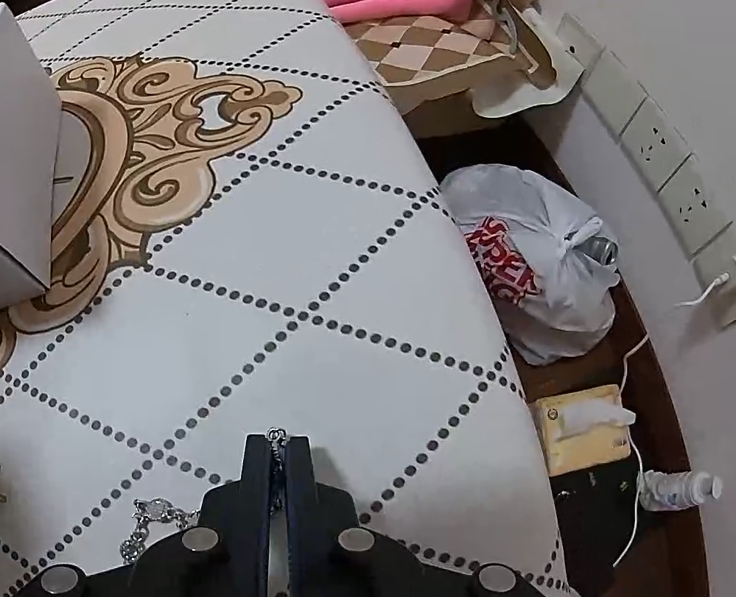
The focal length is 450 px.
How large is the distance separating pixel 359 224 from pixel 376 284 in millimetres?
23

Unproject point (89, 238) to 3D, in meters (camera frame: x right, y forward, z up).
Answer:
(-0.103, 0.147, 0.025)

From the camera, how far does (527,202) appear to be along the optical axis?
0.542 metres

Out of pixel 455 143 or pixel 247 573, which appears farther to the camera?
pixel 455 143

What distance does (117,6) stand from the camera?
220 mm

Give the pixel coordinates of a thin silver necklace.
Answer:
[162, 514]

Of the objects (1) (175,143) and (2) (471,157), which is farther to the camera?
(2) (471,157)

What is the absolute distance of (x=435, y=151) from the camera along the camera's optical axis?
696 millimetres

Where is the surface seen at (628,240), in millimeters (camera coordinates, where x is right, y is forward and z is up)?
(367, 557, 85)

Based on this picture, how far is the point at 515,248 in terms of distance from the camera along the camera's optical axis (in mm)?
466

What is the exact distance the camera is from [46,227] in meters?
0.142

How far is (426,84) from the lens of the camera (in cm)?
52.4

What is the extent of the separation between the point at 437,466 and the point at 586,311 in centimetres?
46.1

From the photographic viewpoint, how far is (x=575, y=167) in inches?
24.38

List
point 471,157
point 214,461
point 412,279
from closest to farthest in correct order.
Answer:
point 214,461 < point 412,279 < point 471,157

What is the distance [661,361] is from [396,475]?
581mm

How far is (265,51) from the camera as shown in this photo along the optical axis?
0.646ft
